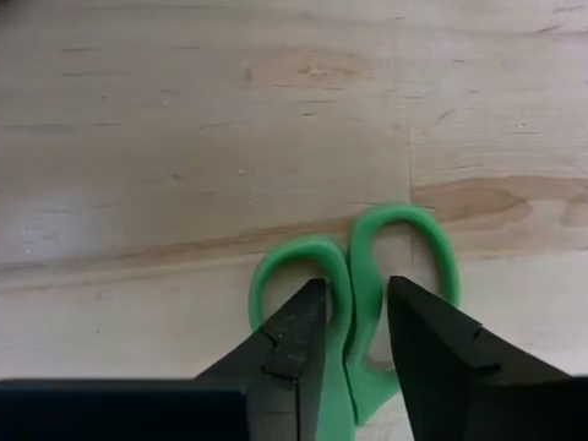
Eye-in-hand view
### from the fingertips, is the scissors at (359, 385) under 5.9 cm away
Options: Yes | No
Yes

